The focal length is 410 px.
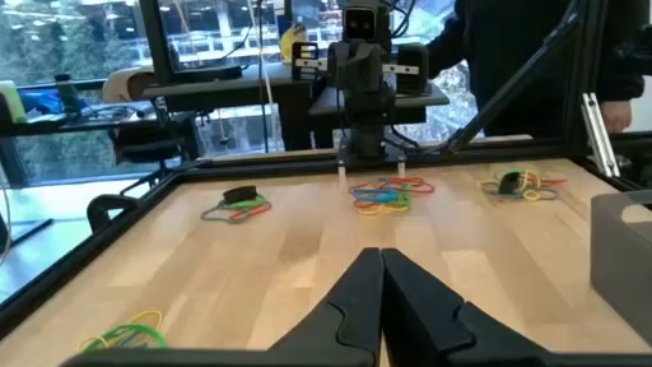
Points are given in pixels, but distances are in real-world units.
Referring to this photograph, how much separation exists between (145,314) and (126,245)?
0.616 feet

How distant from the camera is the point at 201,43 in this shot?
3008mm

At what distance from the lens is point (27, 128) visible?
180.2cm

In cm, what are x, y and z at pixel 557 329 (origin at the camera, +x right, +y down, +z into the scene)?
(19.1, 12.0, 32.7)

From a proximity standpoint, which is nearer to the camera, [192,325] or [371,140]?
[192,325]

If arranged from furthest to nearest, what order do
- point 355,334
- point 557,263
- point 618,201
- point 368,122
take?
point 368,122, point 557,263, point 618,201, point 355,334

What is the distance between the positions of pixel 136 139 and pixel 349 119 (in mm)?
1489

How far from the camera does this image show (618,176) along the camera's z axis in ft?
1.992

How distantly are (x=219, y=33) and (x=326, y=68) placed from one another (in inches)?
105.03

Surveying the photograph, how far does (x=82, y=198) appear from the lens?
3.557 meters

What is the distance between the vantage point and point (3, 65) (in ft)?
10.567

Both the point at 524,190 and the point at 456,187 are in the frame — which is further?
the point at 456,187

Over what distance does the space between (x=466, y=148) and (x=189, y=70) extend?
0.788 metres

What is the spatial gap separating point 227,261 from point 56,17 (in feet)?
11.363

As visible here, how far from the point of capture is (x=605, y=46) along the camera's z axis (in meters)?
0.723

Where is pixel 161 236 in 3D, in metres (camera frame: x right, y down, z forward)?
(-0.230, 0.074, 0.582)

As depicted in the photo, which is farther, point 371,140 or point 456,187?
point 371,140

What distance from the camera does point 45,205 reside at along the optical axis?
11.506 ft

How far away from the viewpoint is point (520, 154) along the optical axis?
72.9 cm

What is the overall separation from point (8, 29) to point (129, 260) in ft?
11.750

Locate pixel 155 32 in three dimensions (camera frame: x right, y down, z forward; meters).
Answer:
(-0.406, -0.360, 1.010)

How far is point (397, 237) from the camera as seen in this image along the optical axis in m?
0.508

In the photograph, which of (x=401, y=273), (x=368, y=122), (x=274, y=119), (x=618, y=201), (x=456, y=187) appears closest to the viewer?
(x=401, y=273)
